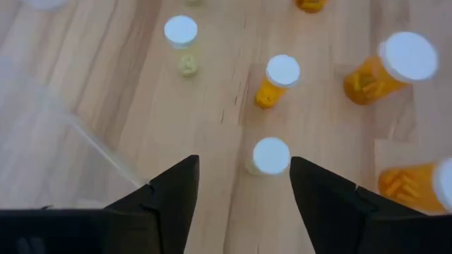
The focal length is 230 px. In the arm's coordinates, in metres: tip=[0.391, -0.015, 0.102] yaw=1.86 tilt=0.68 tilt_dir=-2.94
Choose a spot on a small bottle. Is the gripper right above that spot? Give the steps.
Small bottle: at (270, 155)
Going straight down, the gripper lands at: (231, 187)
Error right in the picture ~ 0.023 m
Error up in the picture ~ 0.016 m
Picture right, in the arm's axes = (cos(yaw), sin(yaw)) = (cos(1.86), sin(1.86)) = (-0.285, 0.958)
Picture up, in the arm's axes = (-sin(yaw), cos(yaw)) = (-0.958, -0.285)
Move = error right * picture right + error up * picture up = 0.023 * (-0.285, 0.958) + 0.016 * (-0.958, -0.285) = (-0.022, 0.017) m
New position = tip + move = (0.391, -0.015) + (-0.022, 0.017) = (0.369, 0.002) m
Distance to move = sqrt((-0.022)**2 + 0.017**2) = 0.028 m
Lined up (within 0.02 m)? 0.028 >= 0.02, so no
